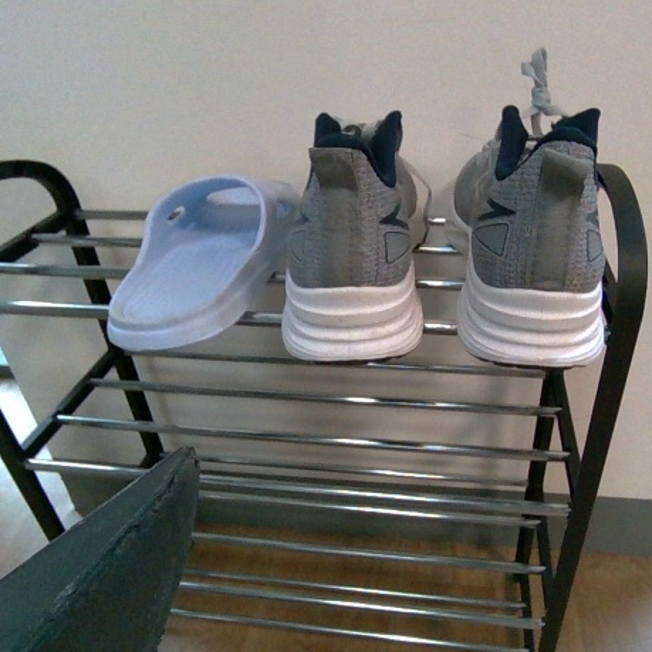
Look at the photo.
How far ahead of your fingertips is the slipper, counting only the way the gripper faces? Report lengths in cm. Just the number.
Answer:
35.3
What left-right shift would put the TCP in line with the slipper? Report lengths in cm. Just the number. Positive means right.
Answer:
-14.6
